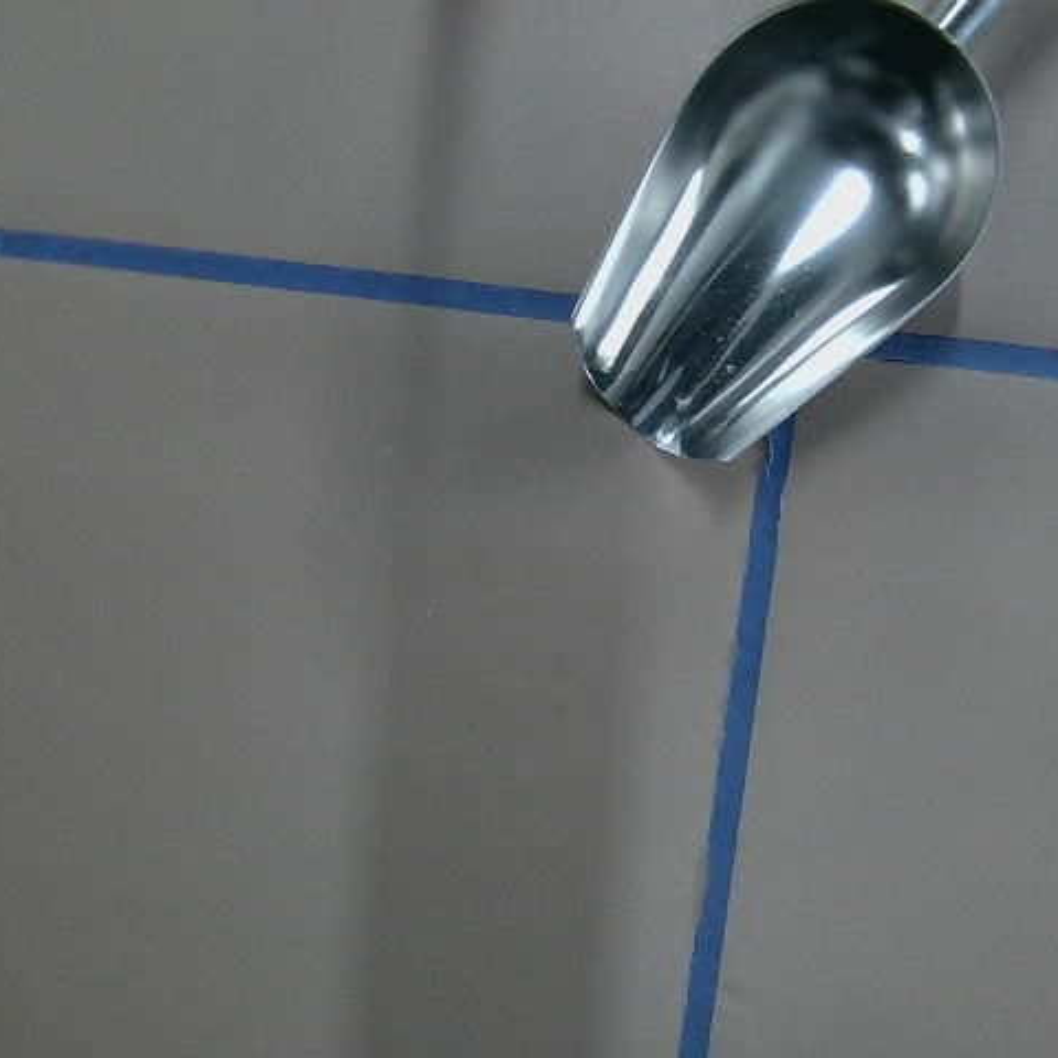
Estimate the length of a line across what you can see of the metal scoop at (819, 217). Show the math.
Physical size ≈ 9.5 cm
Endpoints: (671, 132), (940, 287)
Apparent size = √((940 − 671)² + (287 − 132)²) = 310 px
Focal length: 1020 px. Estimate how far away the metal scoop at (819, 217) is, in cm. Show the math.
Distance from the camera = focal length × physical size ÷ apparent size = 1020 × 9.5 ÷ 310 = 31.3 cm
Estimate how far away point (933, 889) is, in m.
0.345
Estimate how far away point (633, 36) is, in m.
0.347
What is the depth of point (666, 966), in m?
0.355
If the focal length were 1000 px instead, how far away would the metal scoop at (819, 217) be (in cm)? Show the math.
Distance from the camera = focal length × physical size ÷ apparent size = 1000 × 9.5 ÷ 310 = 30.6 cm
